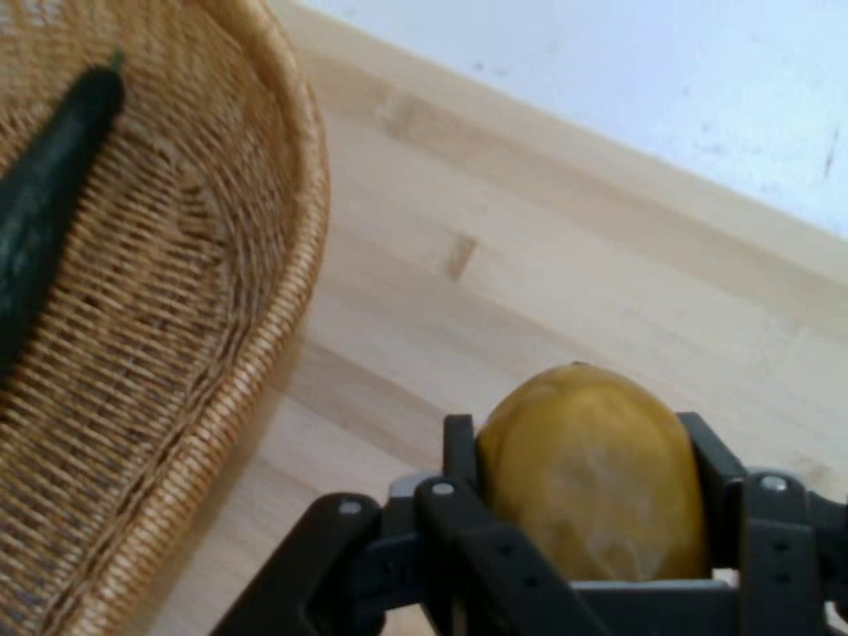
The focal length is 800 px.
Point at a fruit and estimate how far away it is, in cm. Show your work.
Pixel: (587, 460)
Edges: (482, 480), (696, 466)
Span in the image = sqrt((696 - 482)^2 + (480 - 466)^2) = 214 px
Actual span: about 4.1 cm
Distance = focal length * actual span / span in the image = 800 * 4.1 / 214 = 15.3 cm
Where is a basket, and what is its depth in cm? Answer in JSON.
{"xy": [180, 292], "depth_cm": 30.9}
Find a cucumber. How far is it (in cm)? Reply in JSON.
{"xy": [43, 184], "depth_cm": 29.9}
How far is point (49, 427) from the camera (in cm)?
29.2
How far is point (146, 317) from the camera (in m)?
0.31
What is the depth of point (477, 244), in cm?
32.3
